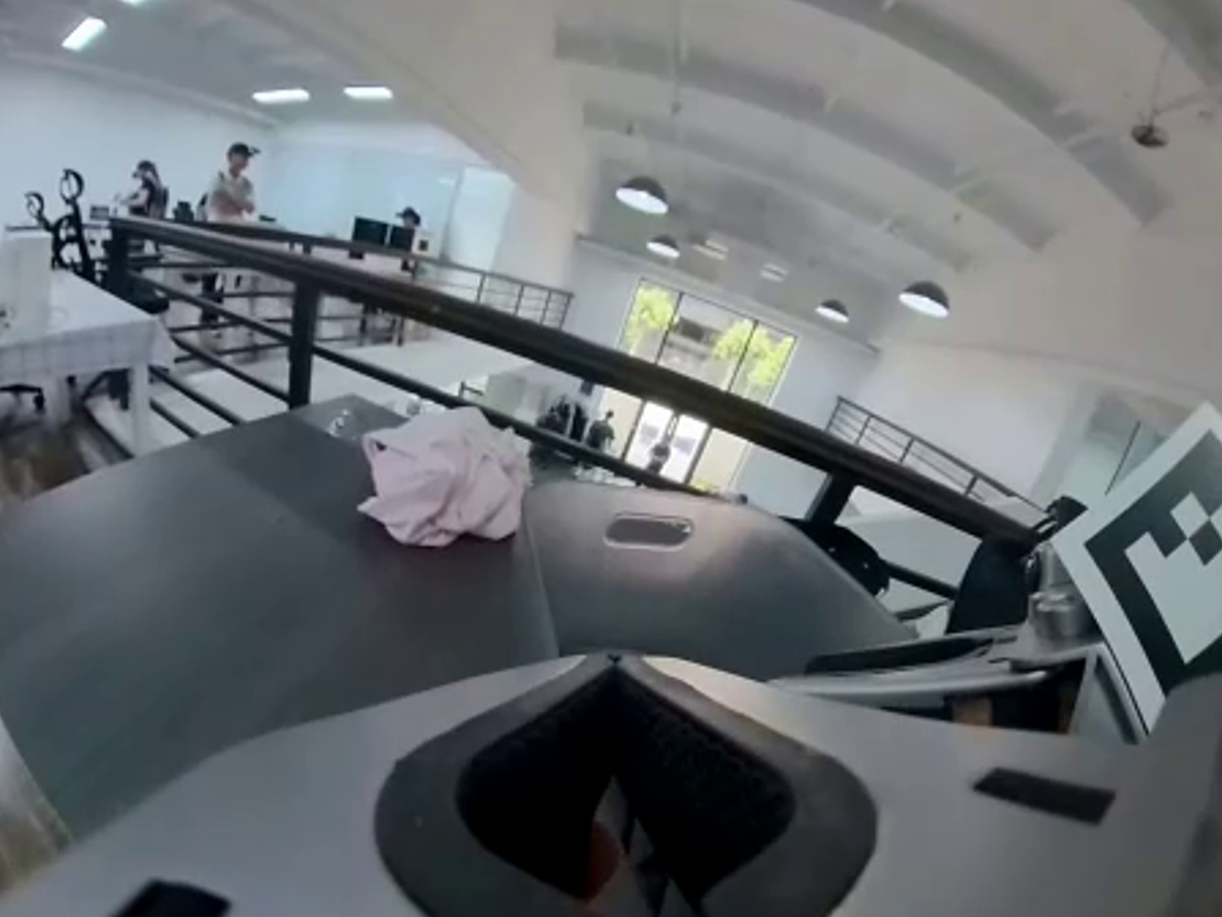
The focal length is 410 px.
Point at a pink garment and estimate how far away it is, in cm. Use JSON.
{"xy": [448, 476], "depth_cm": 54.3}
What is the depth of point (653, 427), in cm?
839.1
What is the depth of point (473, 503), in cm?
55.9
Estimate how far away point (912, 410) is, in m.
5.361
